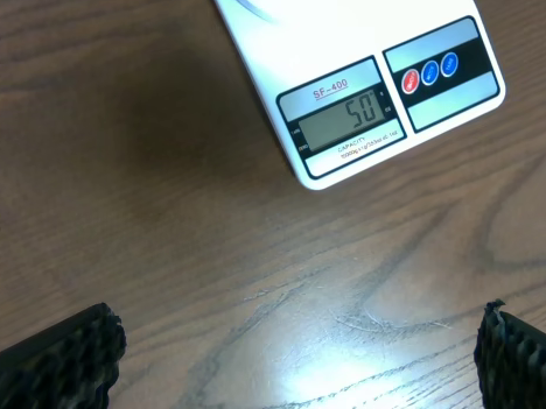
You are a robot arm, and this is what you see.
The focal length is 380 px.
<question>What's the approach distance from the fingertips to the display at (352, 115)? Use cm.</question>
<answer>15.9 centimetres</answer>
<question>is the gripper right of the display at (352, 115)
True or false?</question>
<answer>False</answer>
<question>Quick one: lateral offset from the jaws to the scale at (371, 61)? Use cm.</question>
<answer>Right 4.2 centimetres</answer>
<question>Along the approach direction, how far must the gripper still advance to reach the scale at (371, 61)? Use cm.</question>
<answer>17.5 centimetres</answer>
